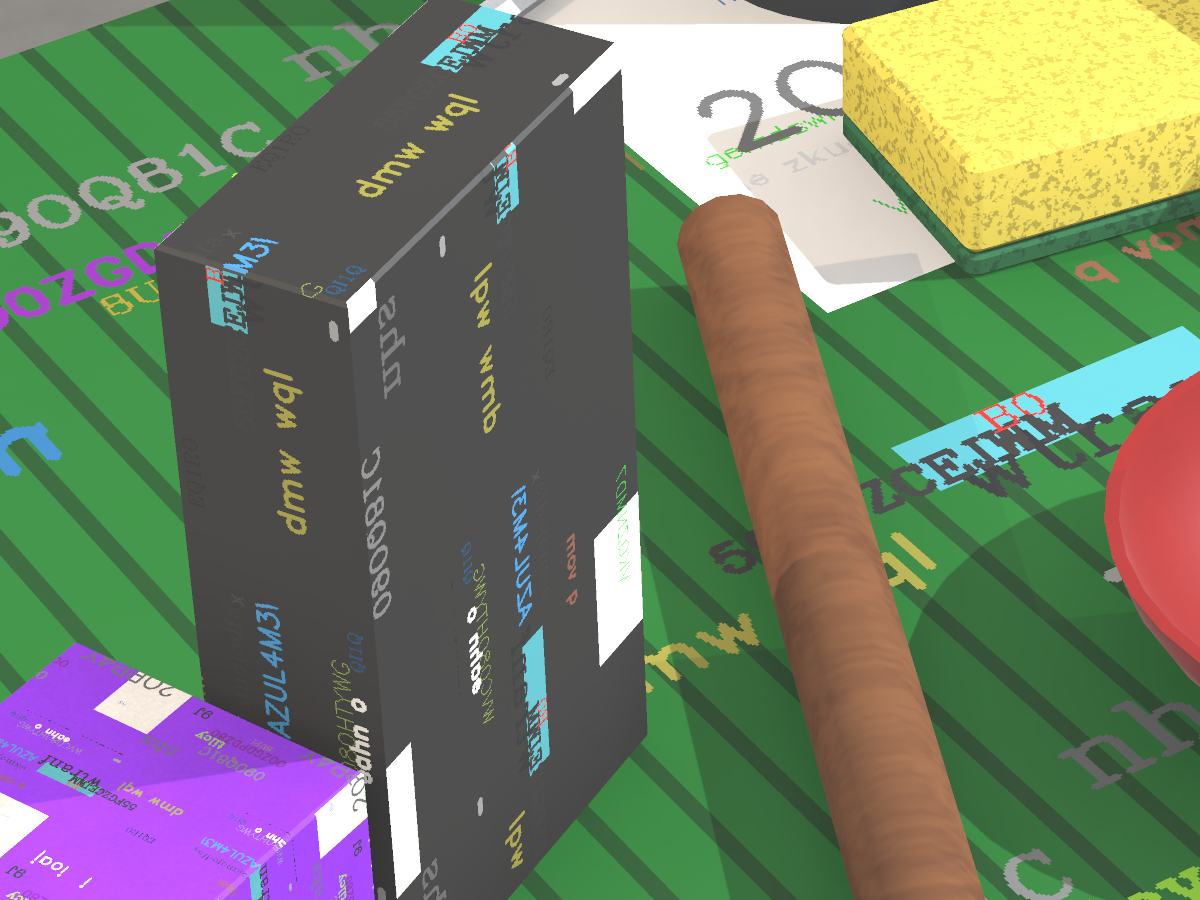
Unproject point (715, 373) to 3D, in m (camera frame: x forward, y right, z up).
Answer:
(1.066, 0.026, 0.017)

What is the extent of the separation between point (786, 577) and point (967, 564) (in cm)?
5.3

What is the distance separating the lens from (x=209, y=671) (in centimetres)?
89.8

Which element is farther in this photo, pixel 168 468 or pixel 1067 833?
pixel 168 468

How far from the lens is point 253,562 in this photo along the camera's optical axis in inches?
34.43

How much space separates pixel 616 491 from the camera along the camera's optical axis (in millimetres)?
944

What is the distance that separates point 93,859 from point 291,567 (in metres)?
0.063

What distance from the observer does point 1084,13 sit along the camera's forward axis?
115.1cm

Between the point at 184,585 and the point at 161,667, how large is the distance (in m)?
0.028

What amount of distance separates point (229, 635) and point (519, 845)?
9.1 centimetres

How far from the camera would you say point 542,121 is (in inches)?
34.27

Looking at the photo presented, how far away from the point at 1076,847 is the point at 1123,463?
0.086 metres

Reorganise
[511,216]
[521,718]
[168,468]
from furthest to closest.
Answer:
[168,468]
[521,718]
[511,216]

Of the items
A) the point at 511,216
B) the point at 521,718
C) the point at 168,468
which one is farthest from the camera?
the point at 168,468

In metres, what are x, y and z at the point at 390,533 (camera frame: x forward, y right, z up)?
(0.863, -0.038, -0.015)

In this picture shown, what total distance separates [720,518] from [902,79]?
0.138m

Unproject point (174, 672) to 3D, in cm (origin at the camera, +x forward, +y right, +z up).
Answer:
(101.4, -9.0, -4.7)

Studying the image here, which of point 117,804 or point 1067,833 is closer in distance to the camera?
point 117,804

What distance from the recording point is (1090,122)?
1.113 metres

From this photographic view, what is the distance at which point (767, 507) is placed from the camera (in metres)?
1.018

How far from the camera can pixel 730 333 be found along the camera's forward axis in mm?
1065

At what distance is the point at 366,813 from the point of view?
88.6 cm
